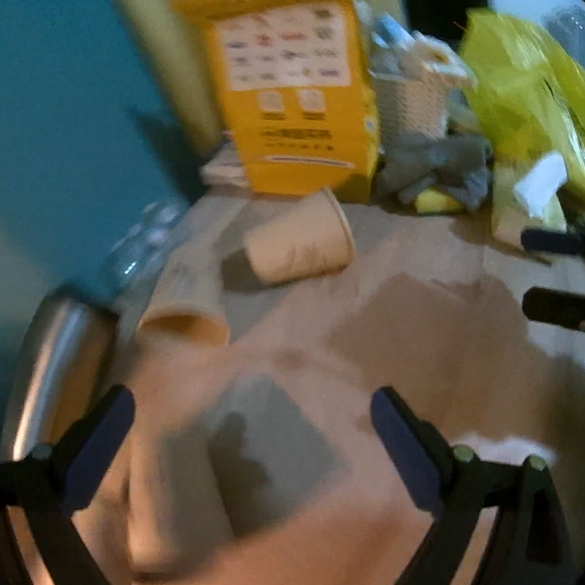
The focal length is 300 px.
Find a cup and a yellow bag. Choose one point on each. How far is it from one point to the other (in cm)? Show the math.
Cup: at (307, 241), depth ≈ 22.5 cm
Yellow bag: at (285, 53), depth ≈ 19.4 cm
Offset in the image plane ≈ 17.5 cm
Depth offset = 22.5 - 19.4 = 3.1 cm
Total distance = sqrt(offset in the image plane^2 + depth offset^2) = sqrt(17.5^2 + 3.1^2) = 17.8 cm
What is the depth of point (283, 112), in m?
0.242
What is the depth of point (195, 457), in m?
0.172
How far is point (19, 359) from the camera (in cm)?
20.5
